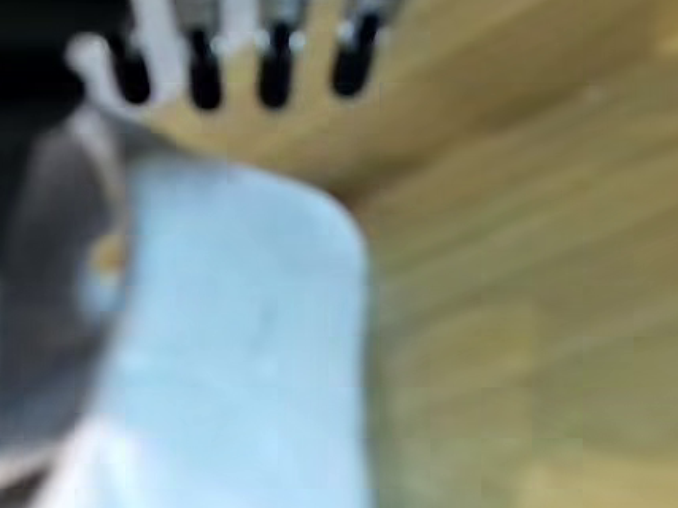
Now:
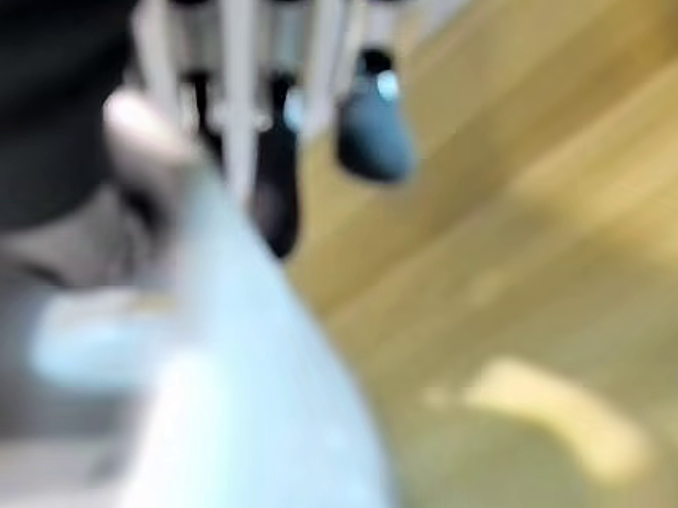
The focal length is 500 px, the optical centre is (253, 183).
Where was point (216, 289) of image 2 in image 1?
moved
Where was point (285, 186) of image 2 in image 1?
moved
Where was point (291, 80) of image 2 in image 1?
moved
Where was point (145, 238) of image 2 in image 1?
moved
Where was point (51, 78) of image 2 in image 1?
on the gripper
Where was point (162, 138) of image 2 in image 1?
moved
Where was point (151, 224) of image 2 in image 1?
on the gripper
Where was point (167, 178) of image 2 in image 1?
moved
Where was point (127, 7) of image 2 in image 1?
on the gripper
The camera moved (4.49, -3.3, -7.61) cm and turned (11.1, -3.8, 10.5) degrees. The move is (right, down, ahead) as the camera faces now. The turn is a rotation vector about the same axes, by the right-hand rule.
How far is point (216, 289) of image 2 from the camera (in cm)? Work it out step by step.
Match in image 1: it moved, so can't triangulate
Depth ≈ 8.6 cm
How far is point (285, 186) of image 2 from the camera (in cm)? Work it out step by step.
Match in image 1: it moved, so can't triangulate
Depth ≈ 12.5 cm
